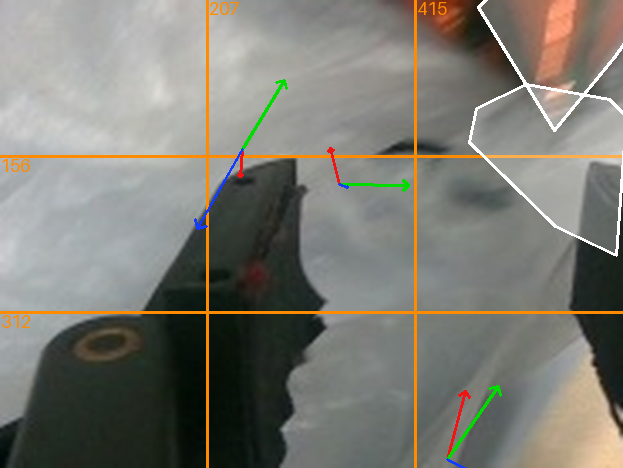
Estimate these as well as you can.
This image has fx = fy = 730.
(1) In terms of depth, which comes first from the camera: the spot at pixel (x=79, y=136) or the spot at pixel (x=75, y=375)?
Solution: The spot at pixel (x=75, y=375).
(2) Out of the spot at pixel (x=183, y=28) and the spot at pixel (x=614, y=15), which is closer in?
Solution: The spot at pixel (x=614, y=15).
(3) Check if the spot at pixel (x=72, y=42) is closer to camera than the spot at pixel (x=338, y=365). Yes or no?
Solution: No.
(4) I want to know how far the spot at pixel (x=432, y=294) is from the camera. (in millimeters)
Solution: 133 millimetres.
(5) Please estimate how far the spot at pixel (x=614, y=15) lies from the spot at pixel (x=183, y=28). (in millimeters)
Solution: 86 millimetres.
